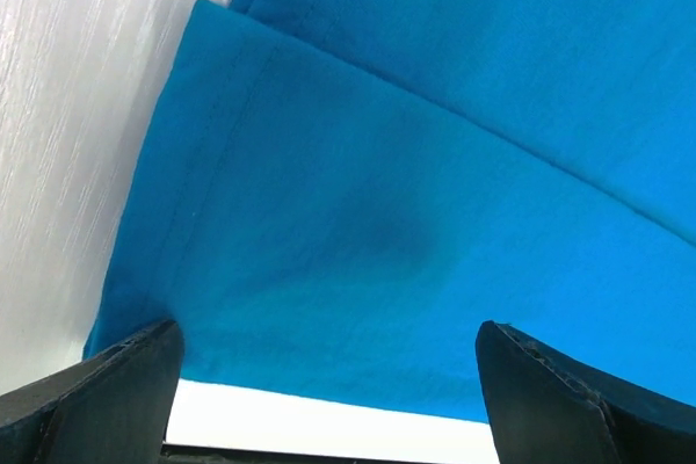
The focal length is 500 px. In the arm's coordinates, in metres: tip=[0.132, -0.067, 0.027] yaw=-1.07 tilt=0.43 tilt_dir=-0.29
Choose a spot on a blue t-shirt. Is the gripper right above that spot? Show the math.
Blue t-shirt: pixel (399, 237)
Going straight down, the gripper lands at: (317, 291)
Gap right in the image ≈ 0.029 m
Gap up in the image ≈ 0.015 m
Image right, in the arm's axes = (cos(yaw), sin(yaw)) = (cos(-1.07), sin(-1.07)) = (0.480, -0.877)
Image up, in the arm's axes = (-sin(yaw), cos(yaw)) = (0.877, 0.480)
Move = gap right × image right + gap up × image up = 0.029 × (0.480, -0.877) + 0.015 × (0.877, 0.480) = (0.027, -0.018) m
Goal = tip + move = (0.132, -0.067) + (0.027, -0.018) = (0.159, -0.085) m
Length of the move = √(0.027² + (-0.018)²) = 0.032 m
Lined up (within 0.02 m)? 0.032 ≥ 0.02, so no
